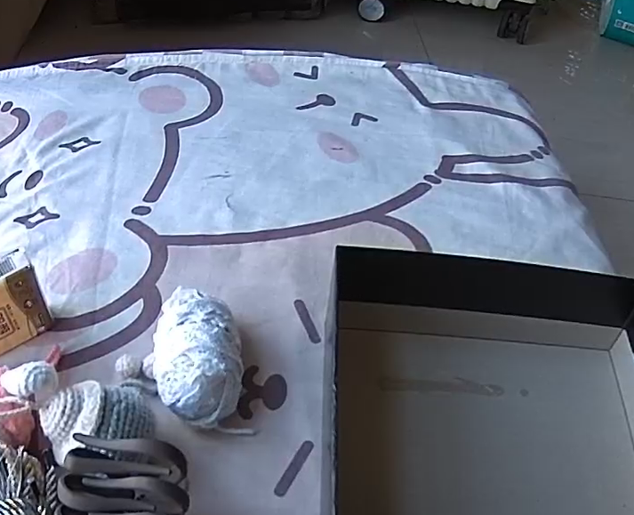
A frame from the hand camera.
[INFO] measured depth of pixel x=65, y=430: 29.2 cm
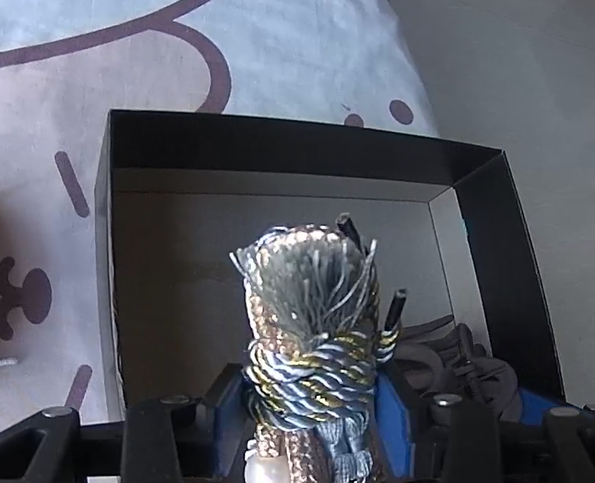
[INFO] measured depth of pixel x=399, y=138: 23.7 cm
